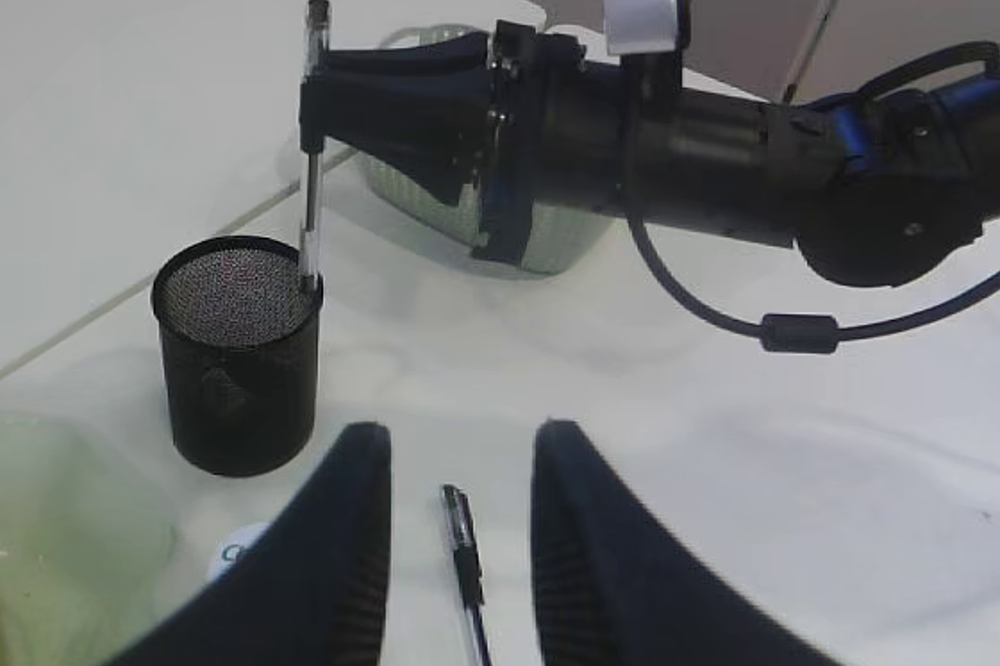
For my lab report, what is the width of the pen holder? Report lengths in cm. Leave out the unit.
7.5

The pen holder at (240,357) is how far from the plate at (72,518)? Report lengths in cm. Leave out the unit.
10.8

How far does the pen holder extend at its longest? Report lengths in cm. Leave out the unit.
12.9

